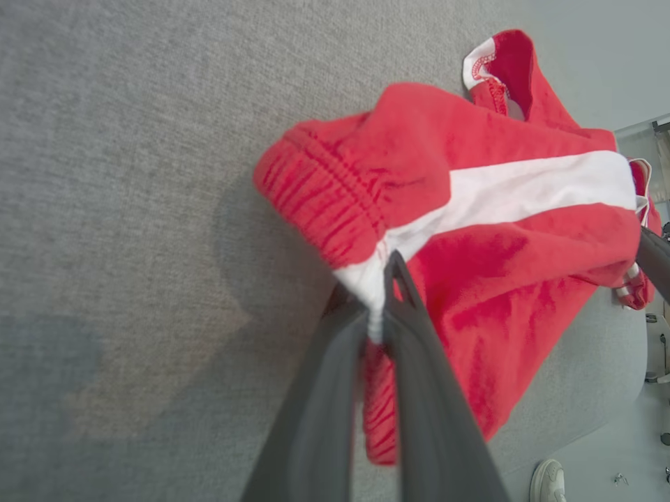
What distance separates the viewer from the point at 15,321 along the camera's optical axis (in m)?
0.085

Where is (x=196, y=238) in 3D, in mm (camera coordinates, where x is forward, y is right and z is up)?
(107, -42, 4)

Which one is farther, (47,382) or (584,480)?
(584,480)

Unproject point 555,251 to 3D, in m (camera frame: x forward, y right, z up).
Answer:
(0.133, 0.091, 0.000)

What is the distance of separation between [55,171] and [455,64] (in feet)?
0.659

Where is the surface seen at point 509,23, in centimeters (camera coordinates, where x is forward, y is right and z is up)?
(26.6, 14.8, 19.4)

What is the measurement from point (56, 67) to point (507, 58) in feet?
0.722

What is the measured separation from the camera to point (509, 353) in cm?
12.9

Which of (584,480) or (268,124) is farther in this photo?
(584,480)

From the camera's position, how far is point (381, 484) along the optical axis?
0.151 m

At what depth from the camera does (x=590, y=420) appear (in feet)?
1.004

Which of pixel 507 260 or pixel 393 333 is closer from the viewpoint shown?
pixel 393 333

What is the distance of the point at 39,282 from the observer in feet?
0.286

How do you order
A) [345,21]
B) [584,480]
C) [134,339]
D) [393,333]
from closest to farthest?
[393,333]
[134,339]
[345,21]
[584,480]

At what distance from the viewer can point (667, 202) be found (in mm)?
3182

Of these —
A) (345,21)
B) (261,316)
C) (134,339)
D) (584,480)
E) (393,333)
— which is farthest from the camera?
(584,480)

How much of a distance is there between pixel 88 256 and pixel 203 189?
0.115 feet

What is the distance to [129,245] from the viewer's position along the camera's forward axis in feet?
0.320

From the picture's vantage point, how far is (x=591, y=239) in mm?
151

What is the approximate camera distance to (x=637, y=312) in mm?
411

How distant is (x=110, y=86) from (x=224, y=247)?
0.055 meters

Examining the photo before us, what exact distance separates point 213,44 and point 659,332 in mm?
2595

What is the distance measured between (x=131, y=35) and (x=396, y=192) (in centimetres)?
9.0
